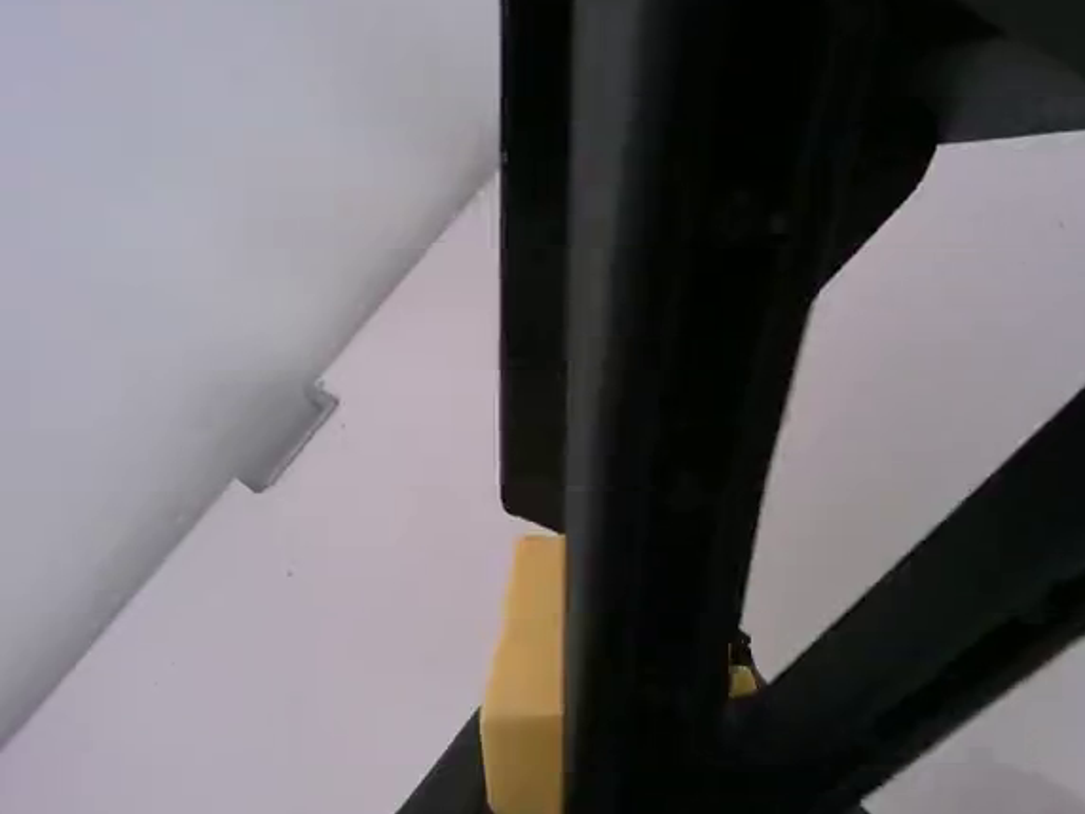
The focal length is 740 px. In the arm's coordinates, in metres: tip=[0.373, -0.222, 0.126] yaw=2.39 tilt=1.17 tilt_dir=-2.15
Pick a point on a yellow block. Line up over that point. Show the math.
Yellow block: at (522, 725)
Where the gripper would land: (627, 706)
Gap right in the picture ≈ 0.006 m (as if seen from straight overhead; perspective puts the point's pixel left of the landing spot)
Gap up in the picture ≈ -0.014 m
Picture right, in the arm's axes = (cos(yaw), sin(yaw)) = (cos(2.39), sin(2.39)) = (-0.731, 0.683)
Picture up, in the arm's axes = (-sin(yaw), cos(yaw)) = (-0.683, -0.731)
Move = gap right × picture right + gap up × picture up = 0.006 × (-0.731, 0.683) + (-0.014) × (-0.683, -0.731) = (0.005, 0.014) m
Target = tip + move = (0.373, -0.222) + (0.005, 0.014) = (0.378, -0.208) m
Length of the move = √(0.005² + 0.014²) = 0.015 m
Lined up before moving (within 0.02 m)? 0.015 < 0.02, so yes
